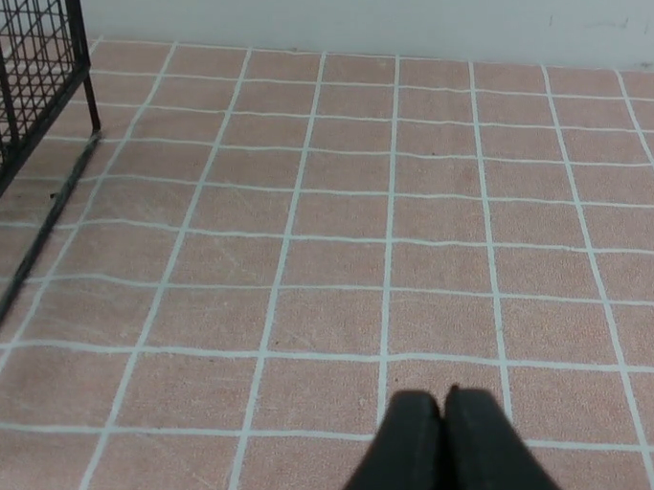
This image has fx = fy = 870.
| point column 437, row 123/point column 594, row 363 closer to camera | point column 594, row 363 |
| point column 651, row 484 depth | 31.1 centimetres |
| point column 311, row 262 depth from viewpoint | 41.4 centimetres |
